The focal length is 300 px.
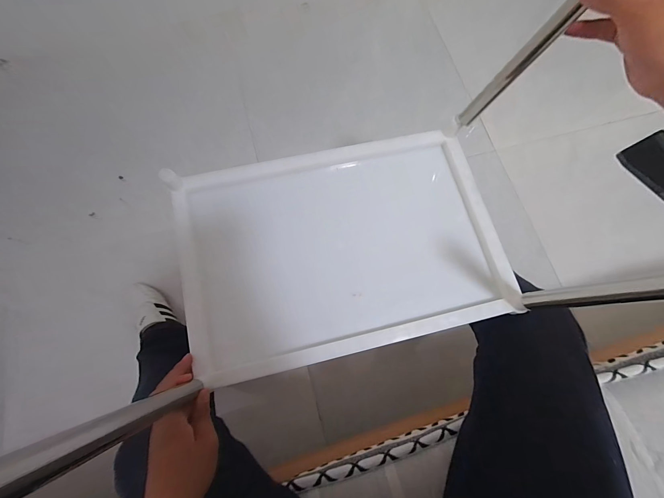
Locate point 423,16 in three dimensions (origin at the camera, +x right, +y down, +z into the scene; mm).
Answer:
(359, -915, 1166)

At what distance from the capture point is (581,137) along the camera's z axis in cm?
98.9

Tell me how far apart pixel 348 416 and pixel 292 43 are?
1.312m

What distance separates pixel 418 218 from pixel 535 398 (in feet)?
0.913

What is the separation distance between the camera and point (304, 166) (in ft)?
1.465

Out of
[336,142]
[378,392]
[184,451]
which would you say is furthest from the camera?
[336,142]

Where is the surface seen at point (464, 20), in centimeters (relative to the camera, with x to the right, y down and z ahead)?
(53.2, -91.7, 119.1)

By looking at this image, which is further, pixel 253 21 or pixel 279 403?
pixel 253 21

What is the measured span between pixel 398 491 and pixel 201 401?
11.63 inches

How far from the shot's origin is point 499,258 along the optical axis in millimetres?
414

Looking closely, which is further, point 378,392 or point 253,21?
point 253,21

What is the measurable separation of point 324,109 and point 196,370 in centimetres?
99.8

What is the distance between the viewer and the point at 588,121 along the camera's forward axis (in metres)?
0.986

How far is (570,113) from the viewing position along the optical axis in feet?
3.294

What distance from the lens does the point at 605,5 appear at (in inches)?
10.23

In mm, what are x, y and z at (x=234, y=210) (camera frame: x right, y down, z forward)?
(-141, -56, 429)

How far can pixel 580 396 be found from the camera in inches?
14.10

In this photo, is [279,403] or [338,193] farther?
[279,403]

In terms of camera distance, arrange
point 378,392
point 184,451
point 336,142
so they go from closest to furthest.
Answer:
point 184,451, point 378,392, point 336,142

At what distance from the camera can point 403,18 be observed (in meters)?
1.191

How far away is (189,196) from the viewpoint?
0.423 metres

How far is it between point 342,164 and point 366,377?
573mm

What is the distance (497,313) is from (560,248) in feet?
2.384
